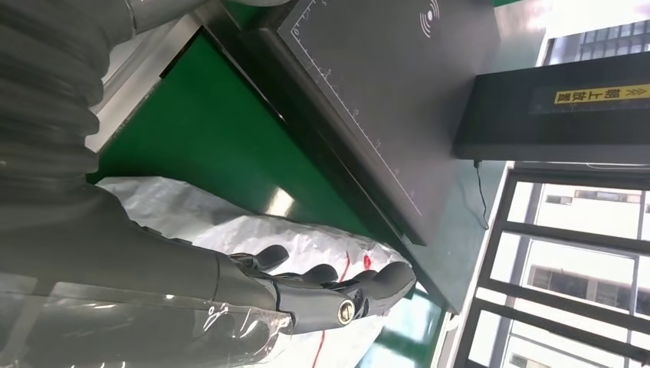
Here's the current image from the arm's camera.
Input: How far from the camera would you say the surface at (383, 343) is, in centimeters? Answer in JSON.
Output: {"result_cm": 55.5}
